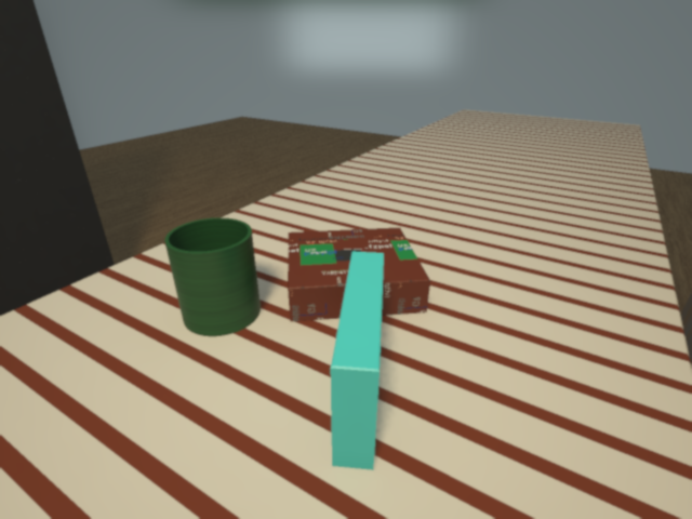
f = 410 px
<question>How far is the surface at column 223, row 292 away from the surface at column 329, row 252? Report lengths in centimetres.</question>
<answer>11.9</answer>
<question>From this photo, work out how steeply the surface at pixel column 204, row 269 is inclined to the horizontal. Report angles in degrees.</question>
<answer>90</answer>
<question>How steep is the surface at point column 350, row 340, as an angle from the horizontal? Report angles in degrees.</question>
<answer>0</answer>
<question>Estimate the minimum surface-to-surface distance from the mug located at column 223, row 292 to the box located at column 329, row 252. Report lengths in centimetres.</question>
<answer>2.8</answer>
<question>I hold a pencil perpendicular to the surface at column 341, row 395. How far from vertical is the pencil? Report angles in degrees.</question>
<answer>90</answer>
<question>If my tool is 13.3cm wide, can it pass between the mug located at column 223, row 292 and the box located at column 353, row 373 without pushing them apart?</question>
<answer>no</answer>
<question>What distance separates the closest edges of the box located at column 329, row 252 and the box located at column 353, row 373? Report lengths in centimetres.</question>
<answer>2.0</answer>
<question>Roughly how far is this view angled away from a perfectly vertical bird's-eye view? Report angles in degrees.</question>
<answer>61</answer>
